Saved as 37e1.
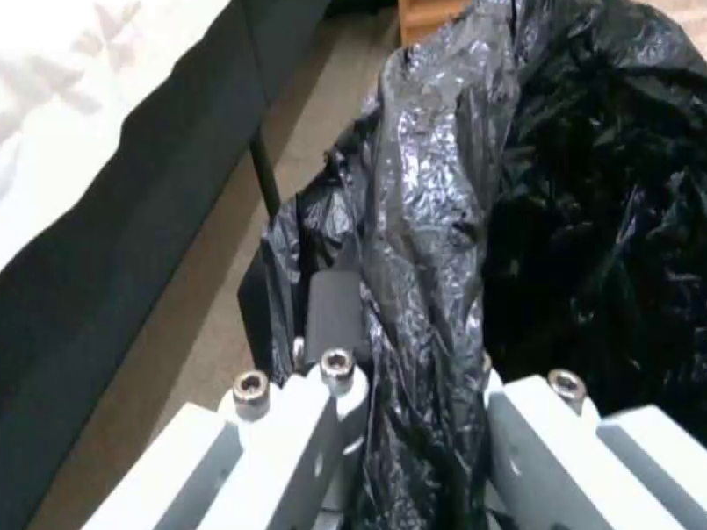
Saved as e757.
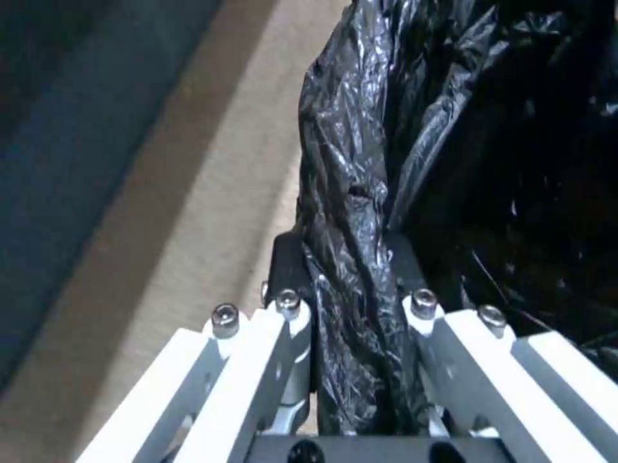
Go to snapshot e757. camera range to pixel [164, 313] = 15.3 inches
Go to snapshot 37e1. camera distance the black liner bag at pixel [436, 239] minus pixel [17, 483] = -5.9 inches
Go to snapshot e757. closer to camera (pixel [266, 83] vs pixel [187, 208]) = pixel [187, 208]
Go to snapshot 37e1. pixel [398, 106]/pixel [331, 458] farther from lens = pixel [398, 106]
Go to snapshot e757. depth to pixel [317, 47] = 20.7 inches
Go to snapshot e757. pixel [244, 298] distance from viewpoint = 15.5 inches
